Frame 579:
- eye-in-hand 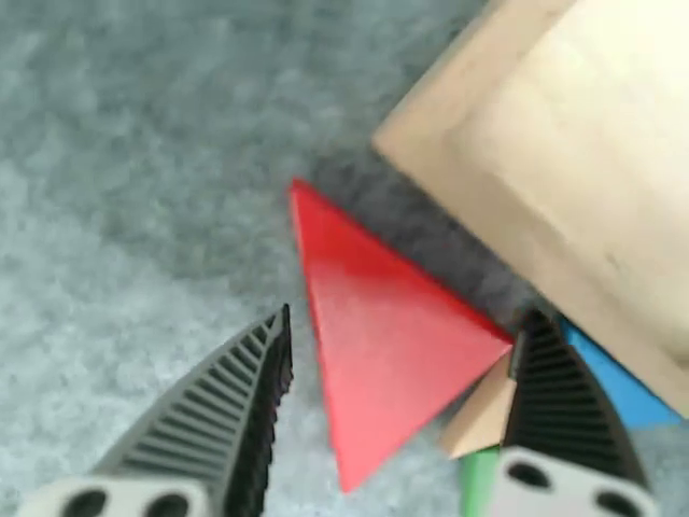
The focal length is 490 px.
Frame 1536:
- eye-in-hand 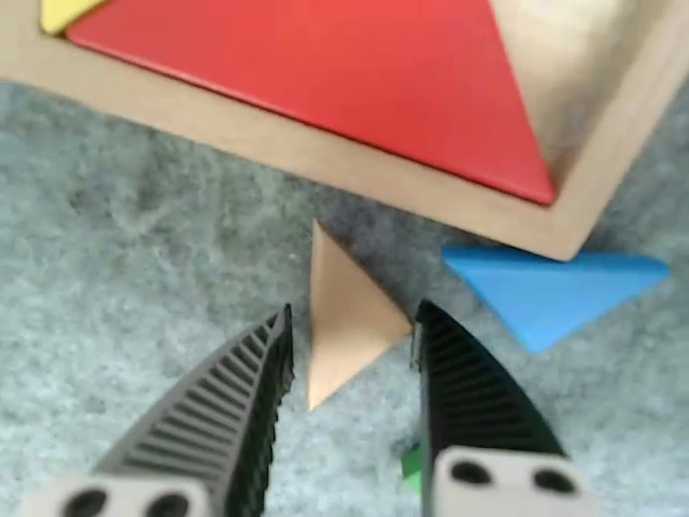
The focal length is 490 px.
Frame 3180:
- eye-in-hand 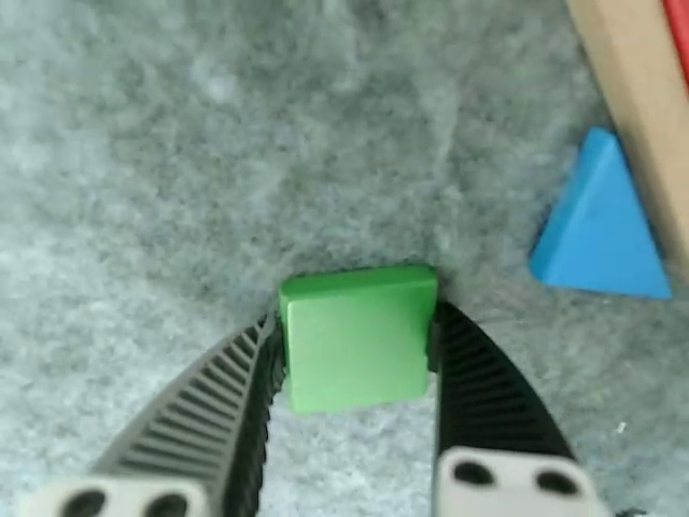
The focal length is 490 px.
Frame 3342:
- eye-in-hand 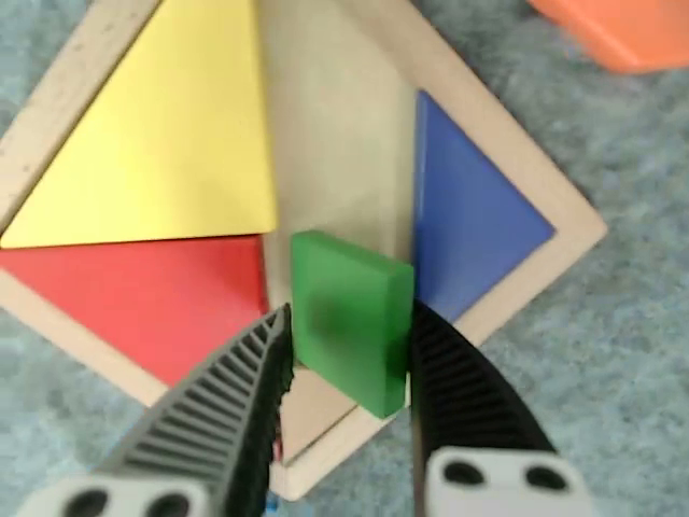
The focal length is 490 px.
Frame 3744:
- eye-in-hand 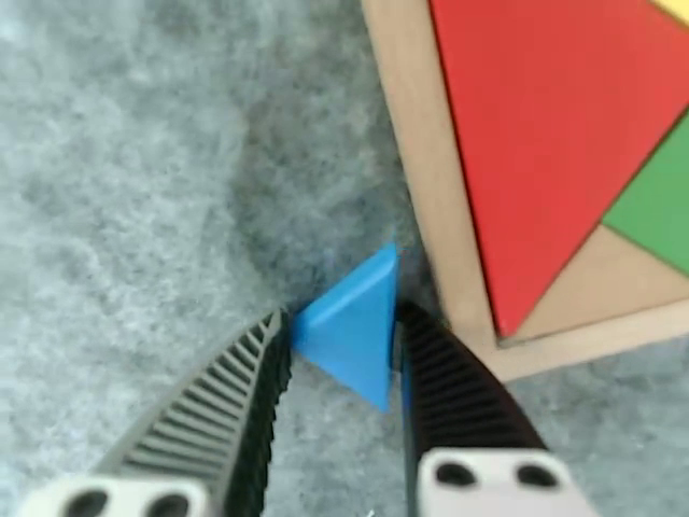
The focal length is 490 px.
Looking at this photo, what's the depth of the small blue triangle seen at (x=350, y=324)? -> 0.114 meters
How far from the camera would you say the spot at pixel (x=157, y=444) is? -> 0.084 meters
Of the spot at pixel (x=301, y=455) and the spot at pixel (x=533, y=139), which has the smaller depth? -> The spot at pixel (x=533, y=139)
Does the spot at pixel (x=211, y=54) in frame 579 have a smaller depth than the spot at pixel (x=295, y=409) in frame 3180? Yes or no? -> Yes
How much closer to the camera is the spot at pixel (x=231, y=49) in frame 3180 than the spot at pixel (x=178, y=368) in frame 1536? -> 0.038 meters
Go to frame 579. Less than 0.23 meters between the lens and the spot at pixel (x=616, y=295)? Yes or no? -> Yes
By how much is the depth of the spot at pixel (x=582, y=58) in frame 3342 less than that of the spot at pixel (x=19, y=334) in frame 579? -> 0.031 meters
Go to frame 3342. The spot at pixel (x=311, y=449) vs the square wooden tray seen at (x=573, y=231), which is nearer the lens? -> The square wooden tray seen at (x=573, y=231)
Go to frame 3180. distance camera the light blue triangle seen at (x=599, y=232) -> 0.111 meters
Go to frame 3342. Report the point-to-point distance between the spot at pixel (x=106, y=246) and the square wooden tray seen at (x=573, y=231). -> 0.110 meters
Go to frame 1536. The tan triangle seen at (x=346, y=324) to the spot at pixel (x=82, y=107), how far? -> 0.072 meters
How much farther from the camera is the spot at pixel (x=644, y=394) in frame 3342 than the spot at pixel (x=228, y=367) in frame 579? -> 0.036 meters
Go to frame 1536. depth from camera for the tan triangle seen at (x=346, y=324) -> 0.116 meters
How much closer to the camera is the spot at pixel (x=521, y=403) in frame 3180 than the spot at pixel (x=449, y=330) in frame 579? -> 0.035 meters
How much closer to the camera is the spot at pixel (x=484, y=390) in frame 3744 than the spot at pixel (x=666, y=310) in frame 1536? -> 0.032 meters
